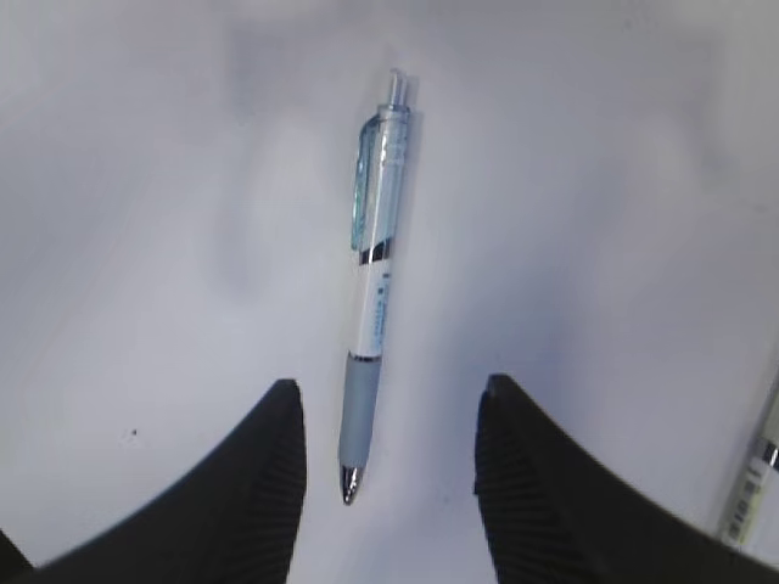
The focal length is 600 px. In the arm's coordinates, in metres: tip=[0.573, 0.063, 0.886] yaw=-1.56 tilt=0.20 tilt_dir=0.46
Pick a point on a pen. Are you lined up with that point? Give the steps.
Pen: pixel (385, 133)
Where the gripper would land: (403, 277)
Offset right in the image ≈ -0.006 m
Offset up in the image ≈ 0.049 m
Image right, in the arm's axes = (cos(yaw), sin(yaw)) = (cos(-1.56), sin(-1.56)) = (0.011, -1.000)
Image up, in the arm's axes = (-sin(yaw), cos(yaw)) = (1.000, 0.011)
Move = offset right · image right + offset up · image up = -0.006 · (0.011, -1.000) + 0.049 · (1.000, 0.011) = (0.049, 0.007) m
Target = tip + move = (0.573, 0.063) + (0.049, 0.007) = (0.622, 0.070) m
Distance to move = √(0.049² + 0.007²) = 0.049 m
Lined up (within 0.02 m)? 0.049 ≥ 0.02, so no
